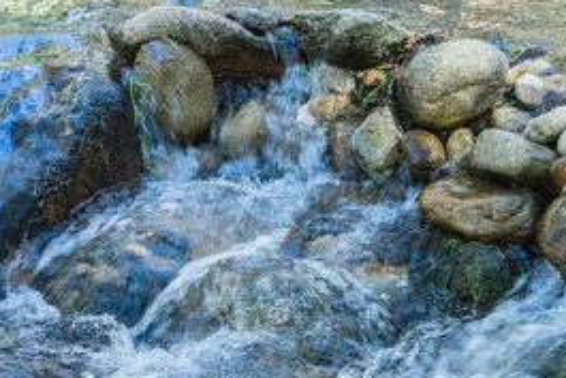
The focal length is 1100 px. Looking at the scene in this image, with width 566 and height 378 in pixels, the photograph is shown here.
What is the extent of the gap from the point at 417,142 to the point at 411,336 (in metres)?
0.98

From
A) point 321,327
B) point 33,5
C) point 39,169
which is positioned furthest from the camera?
point 33,5

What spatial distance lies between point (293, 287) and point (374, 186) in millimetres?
779

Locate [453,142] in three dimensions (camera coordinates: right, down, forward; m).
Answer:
(0.78, -0.21, 4.96)

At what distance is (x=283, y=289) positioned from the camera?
4.57 m

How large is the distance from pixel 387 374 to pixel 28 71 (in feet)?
8.17

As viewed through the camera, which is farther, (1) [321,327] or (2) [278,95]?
(2) [278,95]

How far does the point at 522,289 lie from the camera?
14.7 feet

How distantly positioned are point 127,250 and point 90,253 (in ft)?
0.58

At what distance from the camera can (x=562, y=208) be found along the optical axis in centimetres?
448

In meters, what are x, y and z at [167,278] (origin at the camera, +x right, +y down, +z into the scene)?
(-0.49, 0.39, 4.81)

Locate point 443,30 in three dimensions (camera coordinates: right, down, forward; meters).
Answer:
(0.87, -0.86, 5.89)

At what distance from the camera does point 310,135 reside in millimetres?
5399

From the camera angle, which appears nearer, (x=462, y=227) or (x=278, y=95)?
(x=462, y=227)

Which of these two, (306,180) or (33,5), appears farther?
(33,5)

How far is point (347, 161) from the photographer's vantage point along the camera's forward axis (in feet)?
17.2

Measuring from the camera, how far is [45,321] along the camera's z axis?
474 cm

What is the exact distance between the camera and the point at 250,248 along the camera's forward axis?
4.98m

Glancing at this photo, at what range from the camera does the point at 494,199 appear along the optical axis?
15.2 feet

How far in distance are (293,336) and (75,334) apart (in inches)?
35.8

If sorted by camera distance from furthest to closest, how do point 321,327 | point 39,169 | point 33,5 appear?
point 33,5, point 39,169, point 321,327

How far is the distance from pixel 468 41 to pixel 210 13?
1.34 m

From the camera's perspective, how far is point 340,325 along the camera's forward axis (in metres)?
4.46
